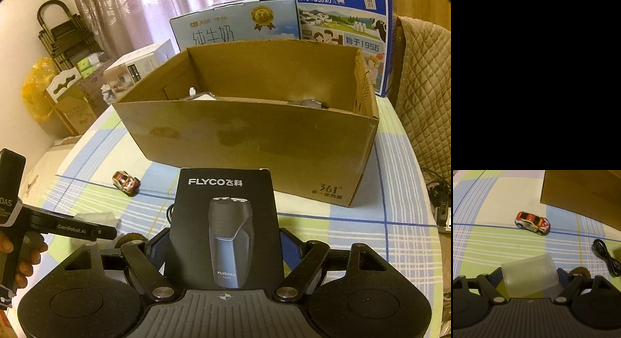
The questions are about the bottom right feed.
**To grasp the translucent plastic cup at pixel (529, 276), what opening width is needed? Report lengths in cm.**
4.7 centimetres

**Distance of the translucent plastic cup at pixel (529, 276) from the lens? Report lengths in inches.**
5.0 inches

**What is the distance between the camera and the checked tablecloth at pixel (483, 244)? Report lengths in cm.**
17.7 centimetres

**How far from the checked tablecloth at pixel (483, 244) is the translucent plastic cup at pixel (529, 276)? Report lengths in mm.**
105 millimetres

